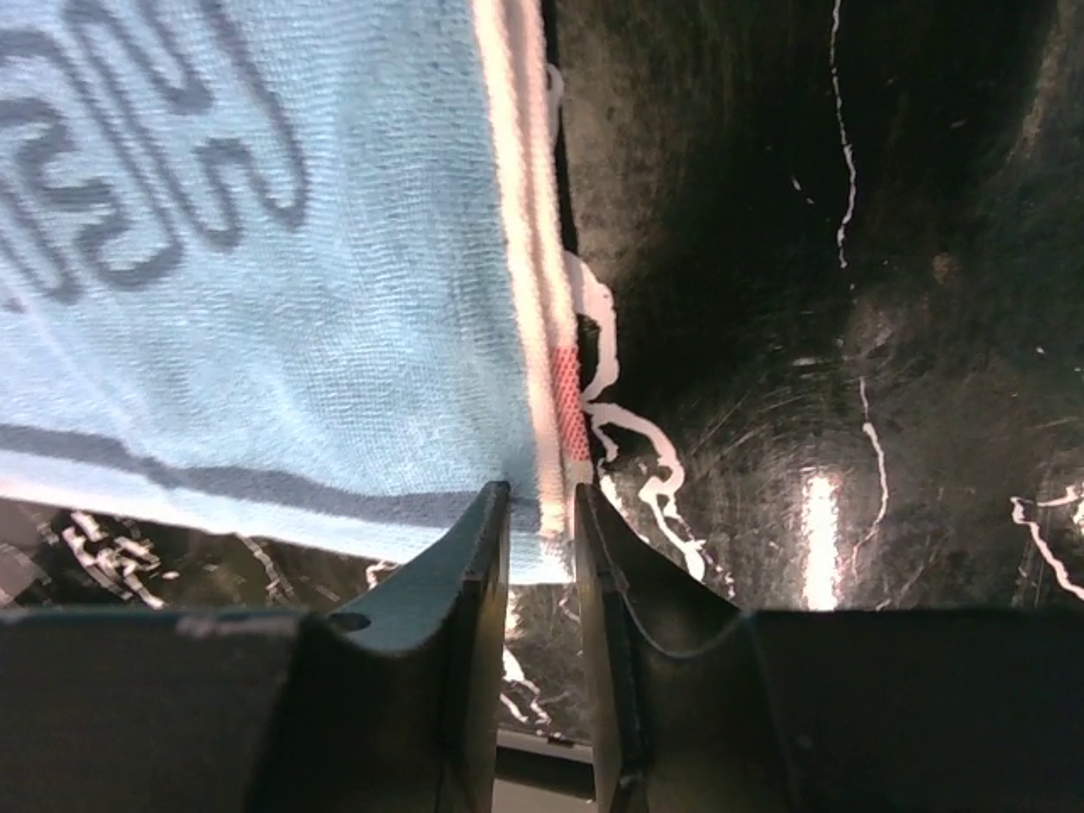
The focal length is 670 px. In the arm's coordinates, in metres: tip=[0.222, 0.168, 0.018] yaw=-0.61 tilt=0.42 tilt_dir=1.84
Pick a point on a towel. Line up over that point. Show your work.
Towel: pixel (288, 322)
Spot straight below the gripper: (543, 495)
Gap right in the image ≈ -0.058 m
Gap up in the image ≈ 0.035 m
Image right, in the arm's axes = (cos(yaw), sin(yaw)) = (cos(-0.61), sin(-0.61)) = (0.820, -0.573)
Image up, in the arm's axes = (-sin(yaw), cos(yaw)) = (0.573, 0.820)
Move = gap right * image right + gap up * image up = -0.058 * (0.820, -0.573) + 0.035 * (0.573, 0.820) = (-0.028, 0.062) m
New position = tip + move = (0.222, 0.168) + (-0.028, 0.062) = (0.194, 0.230) m
Length of the move = sqrt((-0.028)^2 + 0.062^2) = 0.068 m
Lined up before moving (within 0.02 m)? 0.068 >= 0.02, so no
